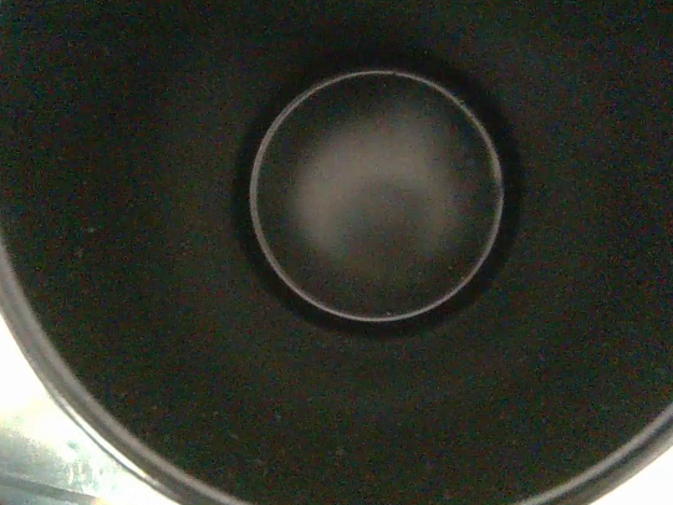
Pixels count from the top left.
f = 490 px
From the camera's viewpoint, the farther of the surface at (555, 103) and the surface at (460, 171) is the surface at (460, 171).
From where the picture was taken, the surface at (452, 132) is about 0.12 m away.
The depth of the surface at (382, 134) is 0.12 m.
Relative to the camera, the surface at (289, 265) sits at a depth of 0.13 m.
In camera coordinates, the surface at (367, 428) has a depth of 0.08 m.
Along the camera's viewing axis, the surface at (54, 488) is 0.16 m out.
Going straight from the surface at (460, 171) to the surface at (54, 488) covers 0.16 m.
